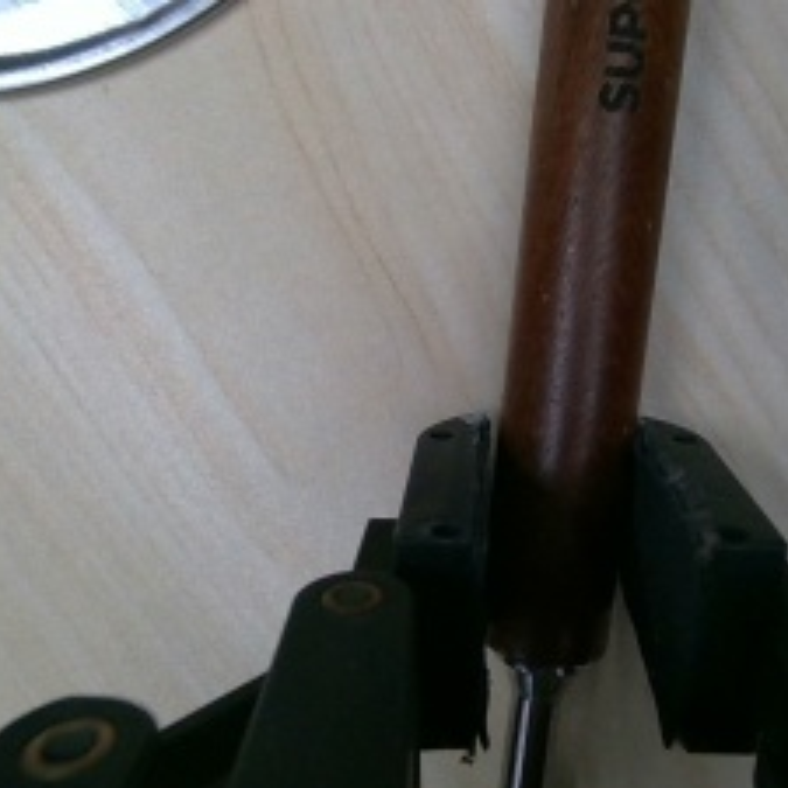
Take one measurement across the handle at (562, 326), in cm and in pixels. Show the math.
Actual size ≈ 1.4 cm
Edge pixels: (514, 321), (646, 337)
Apparent size = √((646 − 514)² + (337 − 321)²) = 133 px
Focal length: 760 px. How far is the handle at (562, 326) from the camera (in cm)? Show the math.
Distance = focal length × actual size / apparent size = 760 × 1.4 / 133 = 8.0 cm
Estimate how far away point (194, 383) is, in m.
0.115
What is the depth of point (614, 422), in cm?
8.3
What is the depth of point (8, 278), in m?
0.115
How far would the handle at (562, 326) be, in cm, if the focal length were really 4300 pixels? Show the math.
Distance = focal length × actual size / apparent size = 4300 × 1.4 / 133 = 45.3 cm
